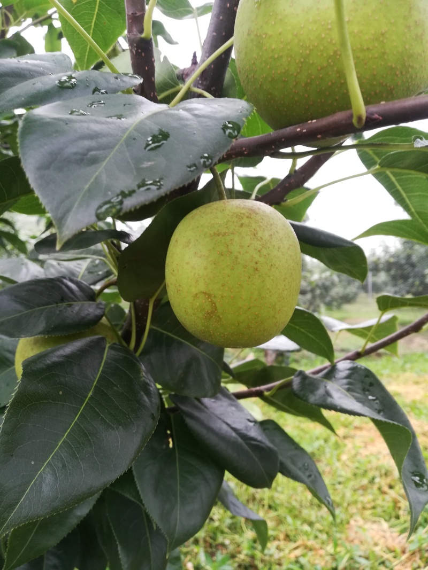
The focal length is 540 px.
To pick up the green pear at <234, 272>, how wide is it across?
Answer:
About 74 mm
which one closer to camera, the leaf at <110, 161> or the green pear at <234, 272>?
Answer:
The leaf
